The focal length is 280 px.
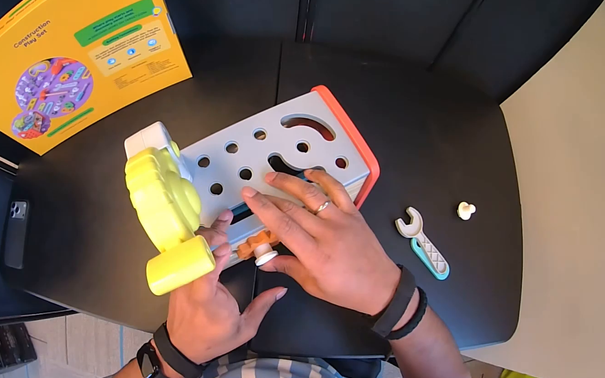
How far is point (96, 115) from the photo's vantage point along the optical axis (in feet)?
1.451

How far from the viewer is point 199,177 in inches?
11.42

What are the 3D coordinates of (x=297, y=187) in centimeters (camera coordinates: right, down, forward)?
(-0.5, -0.1, 26.6)

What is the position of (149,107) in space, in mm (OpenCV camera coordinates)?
(-293, -171, 482)

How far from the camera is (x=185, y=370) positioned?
0.751 feet

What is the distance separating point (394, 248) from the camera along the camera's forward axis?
17.97 inches

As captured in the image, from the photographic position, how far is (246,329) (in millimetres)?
261

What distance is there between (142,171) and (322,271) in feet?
0.540

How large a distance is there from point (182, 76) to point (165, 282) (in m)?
0.471

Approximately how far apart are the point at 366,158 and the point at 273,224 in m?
0.140

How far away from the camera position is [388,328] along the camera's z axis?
24.7cm

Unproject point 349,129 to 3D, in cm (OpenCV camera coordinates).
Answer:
(5.5, -6.9, 32.1)

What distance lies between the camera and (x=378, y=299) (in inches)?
9.81

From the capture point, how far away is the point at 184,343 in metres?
0.233

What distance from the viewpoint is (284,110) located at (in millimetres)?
324
